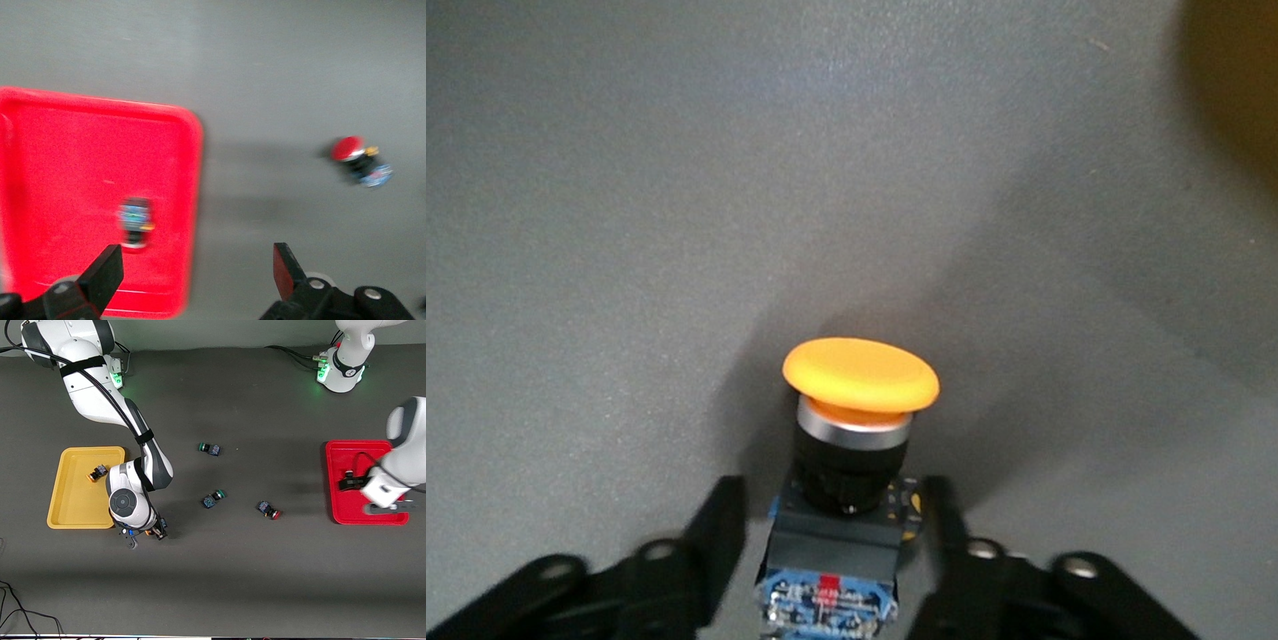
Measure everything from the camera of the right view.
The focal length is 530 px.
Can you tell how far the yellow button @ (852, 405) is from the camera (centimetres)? Approx. 12.4 centimetres
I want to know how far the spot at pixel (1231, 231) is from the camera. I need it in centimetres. Approx. 14.6 centimetres
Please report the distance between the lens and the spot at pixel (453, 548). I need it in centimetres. Approx. 16.0 centimetres
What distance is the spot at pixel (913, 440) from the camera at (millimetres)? Approx. 156 millimetres
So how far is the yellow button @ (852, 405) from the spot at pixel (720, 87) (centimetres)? Approx. 9.0 centimetres
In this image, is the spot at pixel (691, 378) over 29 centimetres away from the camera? No
